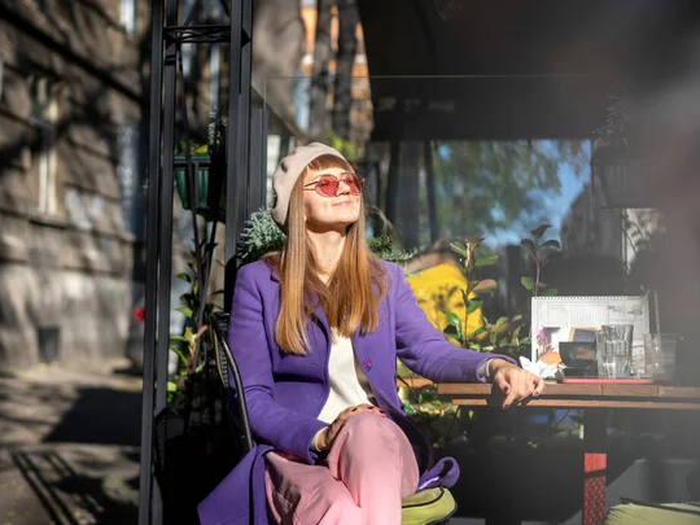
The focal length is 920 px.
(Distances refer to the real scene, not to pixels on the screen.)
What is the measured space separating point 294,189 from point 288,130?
1804 mm

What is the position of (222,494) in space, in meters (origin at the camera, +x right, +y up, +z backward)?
(-0.38, -0.70, -2.75)

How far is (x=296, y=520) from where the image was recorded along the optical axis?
2424 millimetres

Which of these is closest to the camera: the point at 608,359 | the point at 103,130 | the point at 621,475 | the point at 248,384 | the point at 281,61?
the point at 248,384

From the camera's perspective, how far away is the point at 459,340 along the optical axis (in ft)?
14.6

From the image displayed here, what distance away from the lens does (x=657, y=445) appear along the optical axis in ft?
14.1

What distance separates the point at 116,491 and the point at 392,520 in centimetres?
441

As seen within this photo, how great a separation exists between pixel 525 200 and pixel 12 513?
3.53m

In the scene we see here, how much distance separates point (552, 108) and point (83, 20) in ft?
38.9

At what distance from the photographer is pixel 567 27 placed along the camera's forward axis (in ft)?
17.9

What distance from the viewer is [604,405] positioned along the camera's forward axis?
3.23m

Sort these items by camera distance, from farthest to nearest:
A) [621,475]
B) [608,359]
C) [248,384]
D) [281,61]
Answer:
[281,61] → [621,475] → [608,359] → [248,384]

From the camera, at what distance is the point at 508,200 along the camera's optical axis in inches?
188

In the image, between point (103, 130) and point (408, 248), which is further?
point (103, 130)

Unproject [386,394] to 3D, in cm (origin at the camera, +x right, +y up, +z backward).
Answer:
(12, -42, -292)

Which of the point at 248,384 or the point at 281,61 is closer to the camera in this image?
the point at 248,384

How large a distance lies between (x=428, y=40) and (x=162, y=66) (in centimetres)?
274

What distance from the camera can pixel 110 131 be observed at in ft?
52.0

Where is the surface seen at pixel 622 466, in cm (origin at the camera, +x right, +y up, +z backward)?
(128, -95, -433)

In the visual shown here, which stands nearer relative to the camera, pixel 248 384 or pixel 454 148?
pixel 248 384

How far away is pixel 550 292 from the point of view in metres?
4.51

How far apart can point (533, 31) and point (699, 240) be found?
69.7 inches

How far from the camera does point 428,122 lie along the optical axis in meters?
5.11
